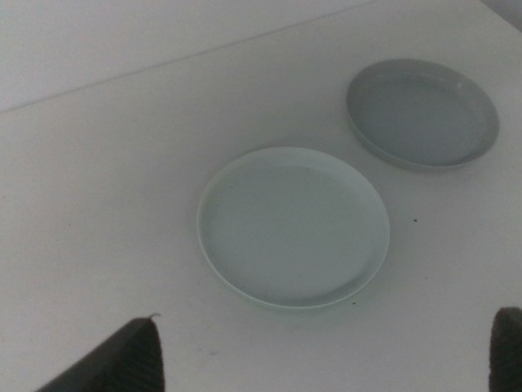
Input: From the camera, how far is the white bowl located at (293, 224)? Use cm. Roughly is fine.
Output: About 54 centimetres.
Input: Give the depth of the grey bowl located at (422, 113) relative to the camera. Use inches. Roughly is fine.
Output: That's 26 inches.
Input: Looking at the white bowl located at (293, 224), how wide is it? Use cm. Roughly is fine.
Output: Something like 19 centimetres.
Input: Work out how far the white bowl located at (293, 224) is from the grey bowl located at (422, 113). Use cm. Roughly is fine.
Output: About 24 centimetres, straight-line.
